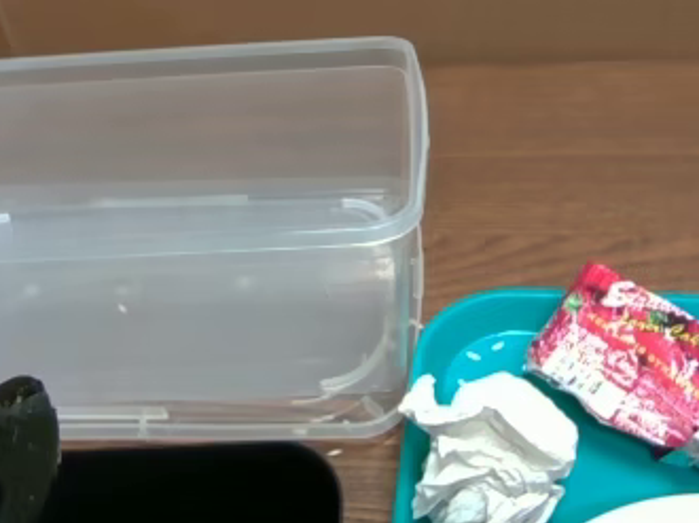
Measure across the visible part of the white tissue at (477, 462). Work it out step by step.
Actual span ≈ 5.0 cm
Opposite edges: (426, 462), (570, 462)
Apparent span = 570 - 426 = 144 px
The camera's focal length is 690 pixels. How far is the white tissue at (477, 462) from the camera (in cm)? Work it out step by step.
Distance = focal length * actual span / apparent span = 690 * 5.0 / 144 = 24.0 cm
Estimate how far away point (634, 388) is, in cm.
28.0
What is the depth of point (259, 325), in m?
0.27
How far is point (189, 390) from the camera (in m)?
0.29
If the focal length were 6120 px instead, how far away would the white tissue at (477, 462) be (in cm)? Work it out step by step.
Distance = focal length * actual span / apparent span = 6120 * 5.0 / 144 = 212.5 cm
